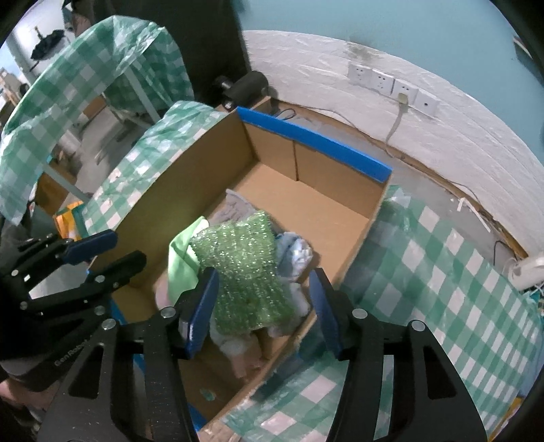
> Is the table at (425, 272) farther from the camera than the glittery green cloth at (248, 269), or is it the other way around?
The table
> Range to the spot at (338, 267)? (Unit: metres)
0.250 metres
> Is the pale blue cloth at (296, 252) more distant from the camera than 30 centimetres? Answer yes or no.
No
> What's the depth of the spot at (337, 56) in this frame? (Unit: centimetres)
54.2 centimetres
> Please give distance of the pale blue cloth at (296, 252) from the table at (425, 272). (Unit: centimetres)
18.9 centimetres
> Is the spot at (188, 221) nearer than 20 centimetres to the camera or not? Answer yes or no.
No
